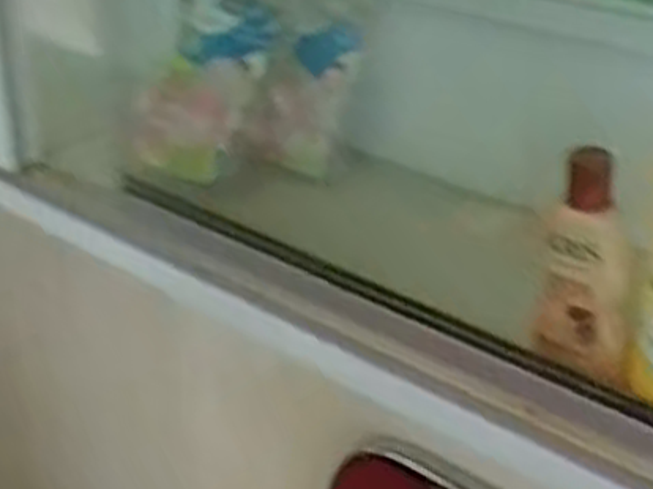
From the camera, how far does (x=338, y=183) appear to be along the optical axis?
818 mm

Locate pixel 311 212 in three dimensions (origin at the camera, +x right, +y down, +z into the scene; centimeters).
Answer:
(-1.0, -2.4, 83.9)

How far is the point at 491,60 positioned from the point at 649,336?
0.964 feet

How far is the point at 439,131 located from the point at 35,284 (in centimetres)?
73.9

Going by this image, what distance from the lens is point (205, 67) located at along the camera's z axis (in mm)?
796

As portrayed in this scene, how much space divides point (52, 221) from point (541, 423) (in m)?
0.416

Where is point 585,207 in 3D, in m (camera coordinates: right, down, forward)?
(0.122, -0.017, 0.525)

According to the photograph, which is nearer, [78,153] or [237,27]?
[237,27]

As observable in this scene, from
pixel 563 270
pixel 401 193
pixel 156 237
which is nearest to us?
pixel 563 270

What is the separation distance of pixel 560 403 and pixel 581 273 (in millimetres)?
64

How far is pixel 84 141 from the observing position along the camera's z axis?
915mm

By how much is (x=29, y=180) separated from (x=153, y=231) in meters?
0.153

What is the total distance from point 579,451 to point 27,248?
89.7 centimetres

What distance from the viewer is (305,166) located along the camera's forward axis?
0.802 metres

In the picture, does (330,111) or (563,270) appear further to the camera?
(330,111)

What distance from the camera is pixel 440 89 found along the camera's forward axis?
75.8 centimetres

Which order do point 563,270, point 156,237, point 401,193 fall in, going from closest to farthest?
1. point 563,270
2. point 156,237
3. point 401,193

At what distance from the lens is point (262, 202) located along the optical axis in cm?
81.5

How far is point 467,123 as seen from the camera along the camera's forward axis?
796 millimetres

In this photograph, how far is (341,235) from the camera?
2.866 feet

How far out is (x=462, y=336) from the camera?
0.571 m

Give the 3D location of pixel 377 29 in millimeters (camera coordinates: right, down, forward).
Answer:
(34, -145, 754)

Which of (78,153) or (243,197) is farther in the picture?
(78,153)
